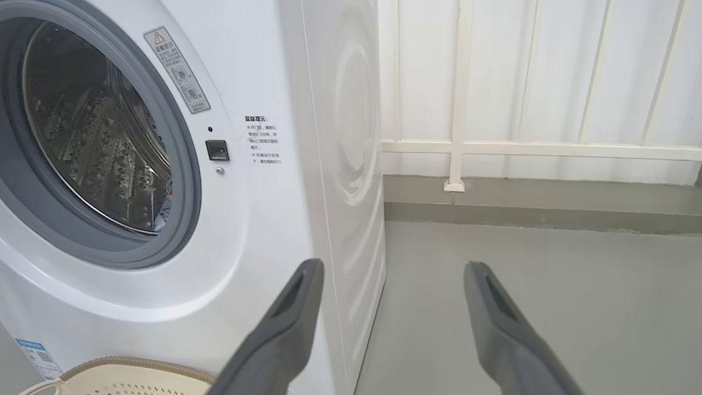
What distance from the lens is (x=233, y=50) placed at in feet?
0.989

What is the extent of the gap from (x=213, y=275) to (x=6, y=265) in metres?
0.331

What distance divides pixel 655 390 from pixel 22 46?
3.249 ft

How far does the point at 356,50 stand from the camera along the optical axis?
0.455 m

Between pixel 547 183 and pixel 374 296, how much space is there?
2.437ft

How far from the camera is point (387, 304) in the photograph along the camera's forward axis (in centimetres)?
74.9

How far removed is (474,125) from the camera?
103.0 cm

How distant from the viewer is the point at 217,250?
41.9cm

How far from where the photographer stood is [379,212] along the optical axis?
692 millimetres

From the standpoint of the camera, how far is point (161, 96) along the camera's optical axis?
1.166 ft

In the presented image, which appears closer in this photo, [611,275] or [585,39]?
[611,275]

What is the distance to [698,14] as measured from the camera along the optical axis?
791 mm

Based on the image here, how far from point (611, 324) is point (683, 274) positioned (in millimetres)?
283

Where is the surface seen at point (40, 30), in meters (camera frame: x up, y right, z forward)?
(0.187, -0.349, 0.414)

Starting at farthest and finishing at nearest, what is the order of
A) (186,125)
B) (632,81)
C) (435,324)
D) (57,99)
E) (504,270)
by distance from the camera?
1. (632,81)
2. (504,270)
3. (435,324)
4. (57,99)
5. (186,125)

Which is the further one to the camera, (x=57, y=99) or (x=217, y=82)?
(x=57, y=99)

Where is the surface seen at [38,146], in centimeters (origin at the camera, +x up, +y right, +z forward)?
(7.0, -43.1, 51.2)

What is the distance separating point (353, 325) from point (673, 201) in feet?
3.273

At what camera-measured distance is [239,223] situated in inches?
15.25

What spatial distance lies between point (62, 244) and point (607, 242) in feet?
3.686

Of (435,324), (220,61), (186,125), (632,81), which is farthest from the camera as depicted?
(632,81)

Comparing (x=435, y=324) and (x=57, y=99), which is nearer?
(x=57, y=99)

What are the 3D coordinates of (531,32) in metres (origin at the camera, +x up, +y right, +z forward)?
(0.440, 0.480, 0.901)
